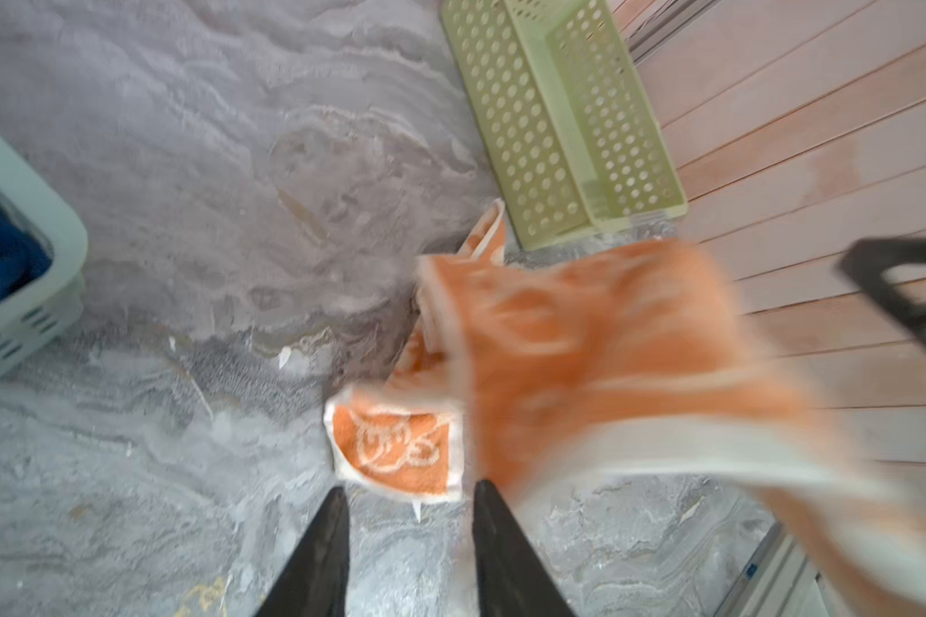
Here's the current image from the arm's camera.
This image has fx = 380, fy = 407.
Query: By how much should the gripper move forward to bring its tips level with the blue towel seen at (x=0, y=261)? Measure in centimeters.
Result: 7.3
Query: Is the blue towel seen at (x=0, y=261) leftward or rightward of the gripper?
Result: left
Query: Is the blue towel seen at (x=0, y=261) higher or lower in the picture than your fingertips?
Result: higher
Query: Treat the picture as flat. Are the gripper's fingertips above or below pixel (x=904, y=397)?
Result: below
